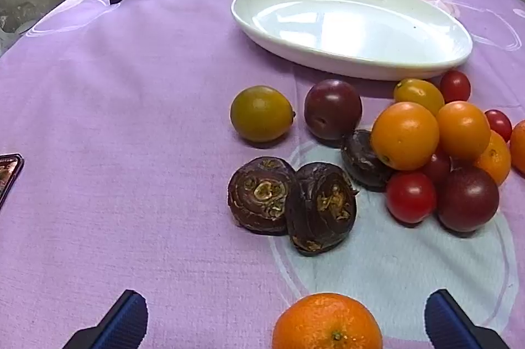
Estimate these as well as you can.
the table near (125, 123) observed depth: 241 mm
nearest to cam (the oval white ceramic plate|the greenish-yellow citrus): the greenish-yellow citrus
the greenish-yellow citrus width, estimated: 40 mm
